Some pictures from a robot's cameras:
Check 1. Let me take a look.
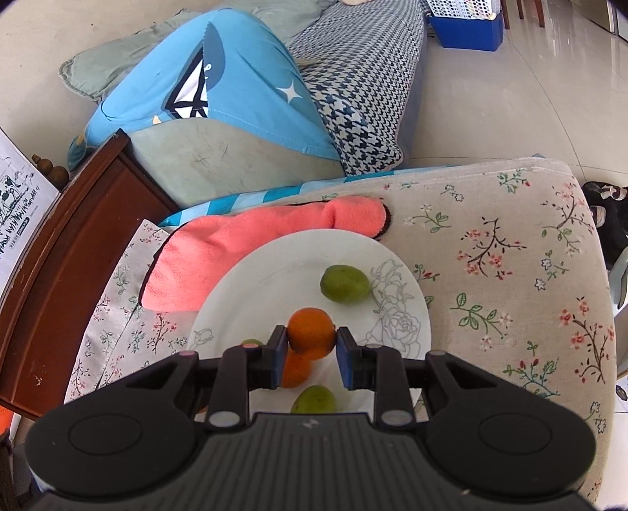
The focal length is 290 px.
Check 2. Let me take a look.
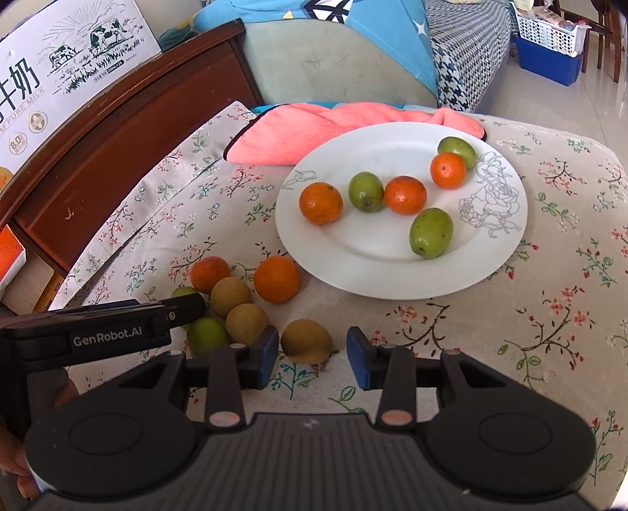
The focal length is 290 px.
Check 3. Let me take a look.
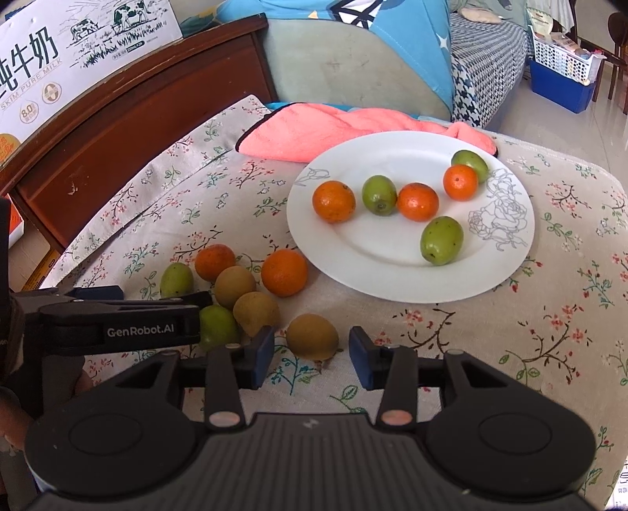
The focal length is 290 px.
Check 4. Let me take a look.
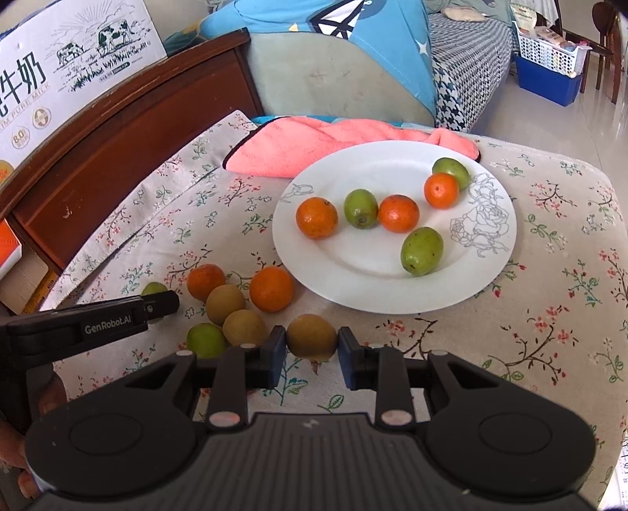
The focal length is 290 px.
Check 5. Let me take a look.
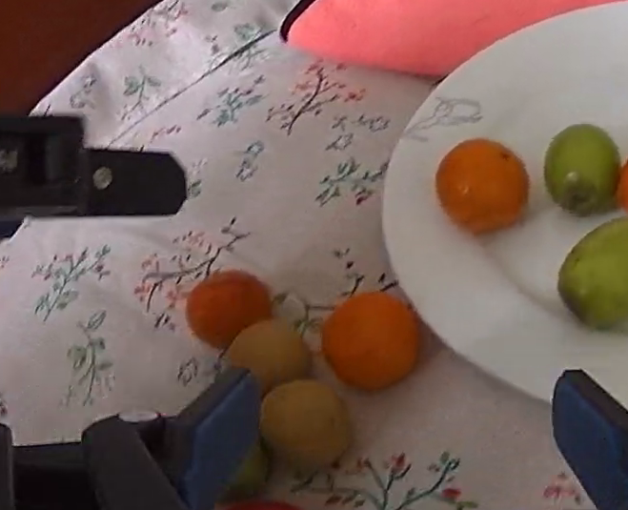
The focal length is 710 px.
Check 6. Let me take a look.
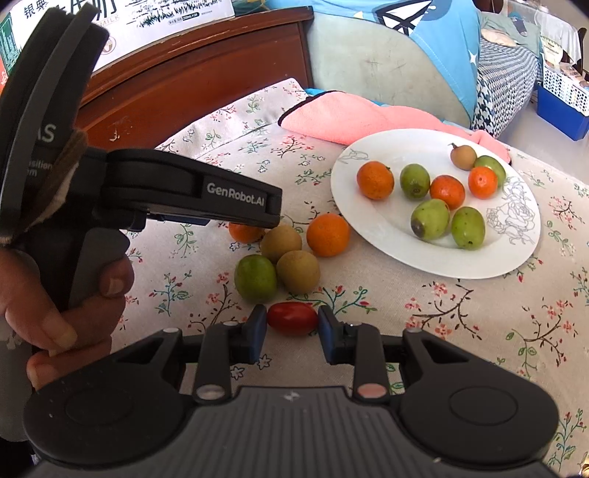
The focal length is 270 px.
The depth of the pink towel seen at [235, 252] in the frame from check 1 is 29 centimeters.
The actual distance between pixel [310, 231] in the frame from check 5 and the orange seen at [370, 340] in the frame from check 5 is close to 8 centimeters.
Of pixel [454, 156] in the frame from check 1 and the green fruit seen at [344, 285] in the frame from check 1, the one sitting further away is pixel [454, 156] in the frame from check 1.
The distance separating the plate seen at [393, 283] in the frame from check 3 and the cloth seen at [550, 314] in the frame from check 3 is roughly 11 centimeters.
